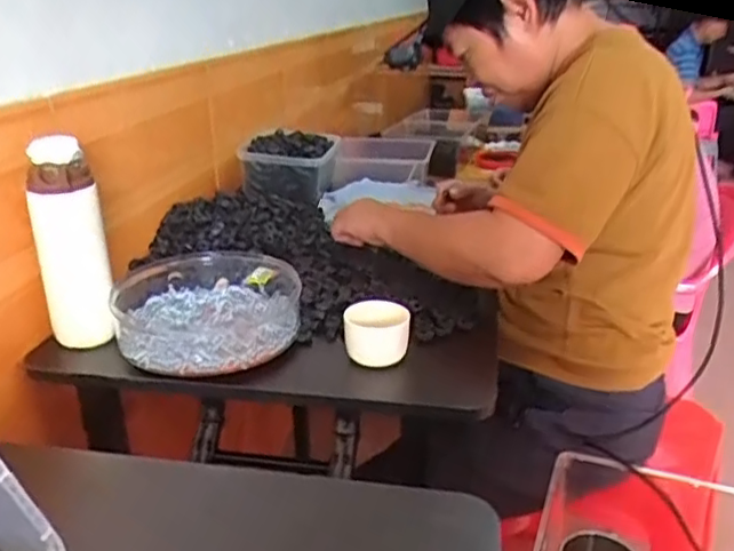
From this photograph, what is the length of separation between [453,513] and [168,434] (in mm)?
648

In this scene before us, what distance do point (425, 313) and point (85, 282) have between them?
37.5cm

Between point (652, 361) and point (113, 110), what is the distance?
904 millimetres

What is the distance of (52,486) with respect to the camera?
545mm

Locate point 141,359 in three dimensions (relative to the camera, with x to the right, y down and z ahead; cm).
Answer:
(-22.9, 8.5, 70.3)

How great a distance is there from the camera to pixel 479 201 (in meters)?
1.057

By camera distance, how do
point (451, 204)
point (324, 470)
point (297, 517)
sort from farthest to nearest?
point (451, 204) → point (324, 470) → point (297, 517)

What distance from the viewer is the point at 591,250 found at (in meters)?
0.881

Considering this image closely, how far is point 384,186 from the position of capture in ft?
4.288

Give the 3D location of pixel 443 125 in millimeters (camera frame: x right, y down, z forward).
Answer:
(309, -611, 2819)

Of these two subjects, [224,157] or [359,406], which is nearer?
[359,406]

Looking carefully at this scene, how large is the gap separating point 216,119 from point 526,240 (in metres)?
0.630

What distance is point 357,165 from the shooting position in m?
1.922

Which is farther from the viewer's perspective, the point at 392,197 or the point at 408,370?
the point at 392,197

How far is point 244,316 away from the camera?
0.764 metres

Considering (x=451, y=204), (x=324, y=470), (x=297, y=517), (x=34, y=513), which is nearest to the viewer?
(x=34, y=513)

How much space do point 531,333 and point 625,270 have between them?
156 millimetres

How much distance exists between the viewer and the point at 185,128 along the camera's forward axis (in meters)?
1.170

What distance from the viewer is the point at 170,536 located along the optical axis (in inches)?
19.81

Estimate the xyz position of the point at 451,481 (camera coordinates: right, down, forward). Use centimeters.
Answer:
(11.6, 28.5, 96.0)

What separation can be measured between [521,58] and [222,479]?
68.2 cm

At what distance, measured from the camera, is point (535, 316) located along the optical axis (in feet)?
3.125
